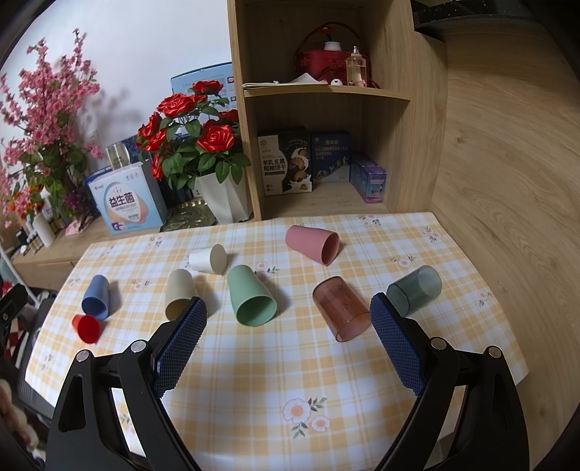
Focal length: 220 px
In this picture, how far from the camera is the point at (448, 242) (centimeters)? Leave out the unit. 49.8
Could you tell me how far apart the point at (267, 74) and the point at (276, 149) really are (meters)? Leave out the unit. 0.295
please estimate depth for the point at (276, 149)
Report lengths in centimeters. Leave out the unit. 69.9
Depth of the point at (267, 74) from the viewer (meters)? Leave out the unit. 0.634
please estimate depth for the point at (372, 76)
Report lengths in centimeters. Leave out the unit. 56.8
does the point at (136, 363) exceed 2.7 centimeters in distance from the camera yes
